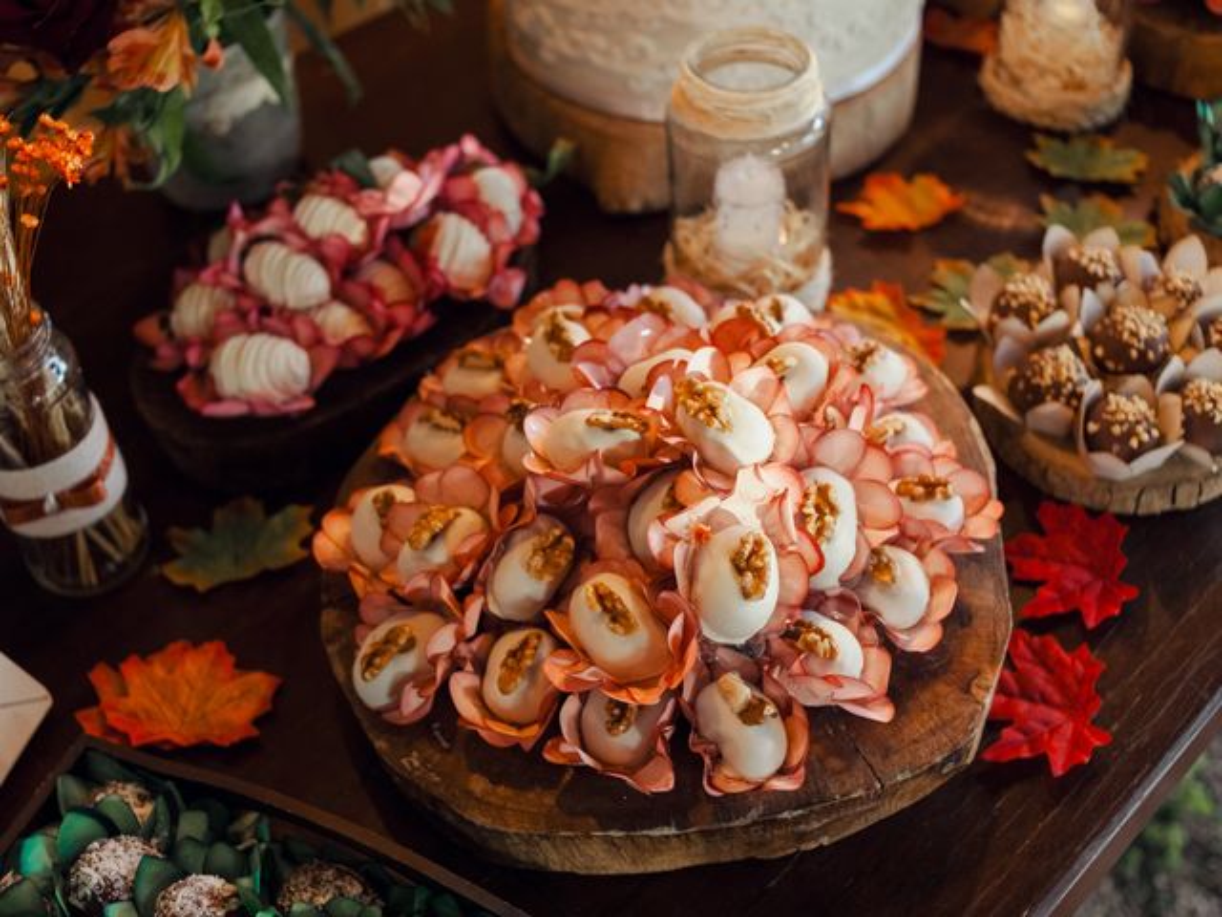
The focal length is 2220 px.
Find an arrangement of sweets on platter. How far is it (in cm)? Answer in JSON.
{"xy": [657, 539], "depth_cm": 81.0}
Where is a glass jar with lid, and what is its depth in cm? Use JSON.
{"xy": [749, 167], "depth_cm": 101.7}
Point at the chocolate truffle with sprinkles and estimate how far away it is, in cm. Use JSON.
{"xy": [1129, 341], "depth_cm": 93.6}
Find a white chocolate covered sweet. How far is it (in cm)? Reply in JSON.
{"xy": [736, 583], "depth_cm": 79.0}
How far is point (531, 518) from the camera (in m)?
0.84
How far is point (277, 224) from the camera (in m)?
1.01
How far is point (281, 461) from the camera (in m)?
0.99
